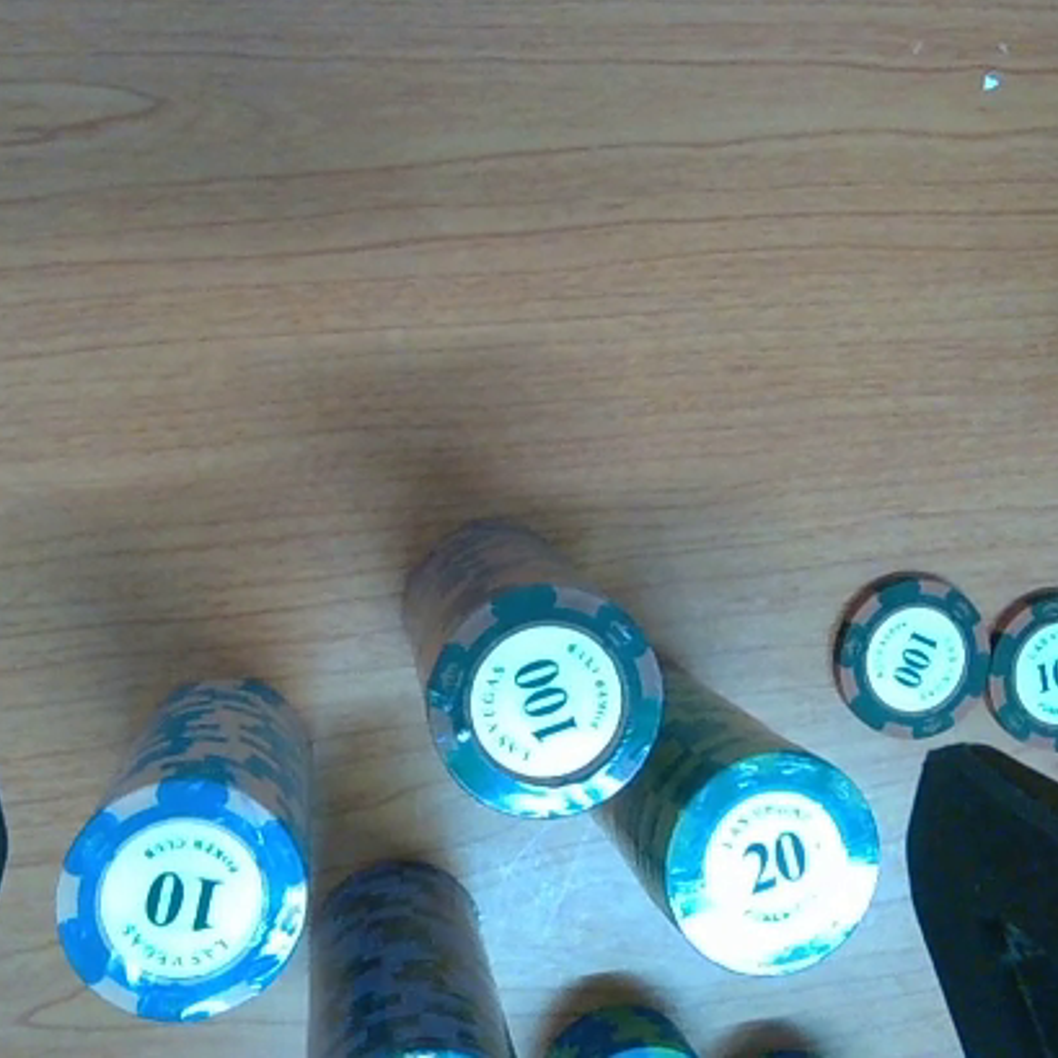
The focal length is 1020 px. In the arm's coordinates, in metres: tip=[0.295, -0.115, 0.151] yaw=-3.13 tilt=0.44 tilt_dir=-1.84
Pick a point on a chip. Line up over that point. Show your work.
Chip: pixel (184, 878)
Where the gripper would land: (378, 587)
Gap right in the image: about -0.035 m
Gap up in the image: about -0.037 m
Image right, in the arm's axes = (cos(yaw), sin(yaw)) = (cos(-3.13), sin(-3.13)) = (-1.000, -0.012)
Image up, in the arm's axes = (-sin(yaw), cos(yaw)) = (0.012, -1.000)
Move = gap right * image right + gap up * image up = -0.035 * (-1.000, -0.012) + (-0.037) * (0.012, -1.000) = (0.035, 0.037) m
New position = tip + move = (0.295, -0.115) + (0.035, 0.037) = (0.330, -0.078) m
Length of the move = sqrt(0.035^2 + 0.037^2) = 0.051 m
Lined up before moving (within 0.02 m)? 0.051 >= 0.02, so no
